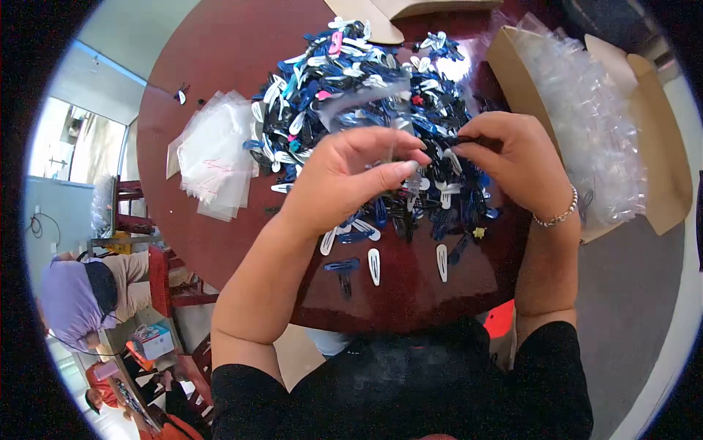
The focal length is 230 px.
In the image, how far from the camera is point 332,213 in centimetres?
17.4

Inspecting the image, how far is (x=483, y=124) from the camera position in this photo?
16.5cm

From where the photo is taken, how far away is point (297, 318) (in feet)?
1.018

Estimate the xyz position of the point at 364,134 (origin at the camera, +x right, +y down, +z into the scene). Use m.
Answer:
(-0.005, -0.071, 0.177)

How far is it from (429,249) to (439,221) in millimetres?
37

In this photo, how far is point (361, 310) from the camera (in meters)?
0.288

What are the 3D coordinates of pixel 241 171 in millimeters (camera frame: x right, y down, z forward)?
(-190, -72, 287)

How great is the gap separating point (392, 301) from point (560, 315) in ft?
0.771

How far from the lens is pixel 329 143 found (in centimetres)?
17.4

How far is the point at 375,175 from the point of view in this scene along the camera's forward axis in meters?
0.172

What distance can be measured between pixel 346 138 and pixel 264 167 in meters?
0.168

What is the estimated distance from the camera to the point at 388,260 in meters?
0.280

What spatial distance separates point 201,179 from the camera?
0.282 meters

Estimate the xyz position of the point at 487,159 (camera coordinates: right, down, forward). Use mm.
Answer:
(100, -52, 170)

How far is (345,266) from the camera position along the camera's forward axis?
28.2 centimetres
